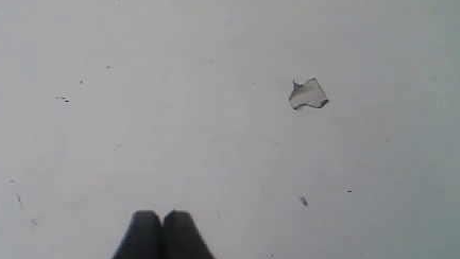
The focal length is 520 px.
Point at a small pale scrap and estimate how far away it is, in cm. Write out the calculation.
Position in the image: (308, 93)
Opposite edges: (290, 94), (324, 92)
Span in the image = sqrt((324 - 290)^2 + (94 - 92)^2) = 34 px
Physical span: about 1.9 cm
Distance from the camera = focal length * physical span / span in the image = 520 * 1.9 / 34 = 29.1 cm
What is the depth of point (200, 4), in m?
0.354
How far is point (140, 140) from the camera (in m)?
0.283
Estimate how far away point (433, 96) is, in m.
0.286
